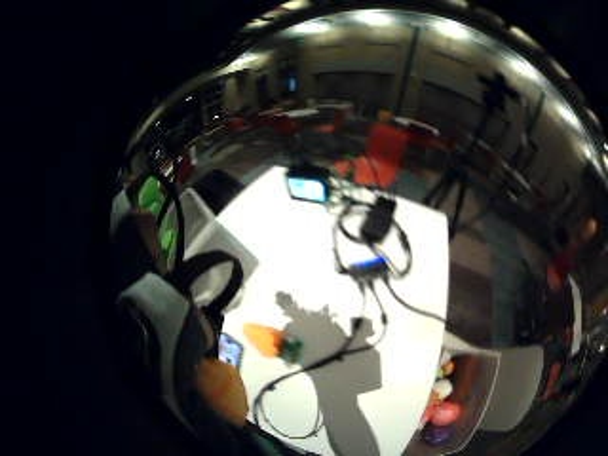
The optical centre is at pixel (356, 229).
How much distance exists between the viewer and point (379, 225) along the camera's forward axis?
17.27 inches

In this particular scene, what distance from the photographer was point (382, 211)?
470 mm

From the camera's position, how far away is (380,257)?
39.5cm
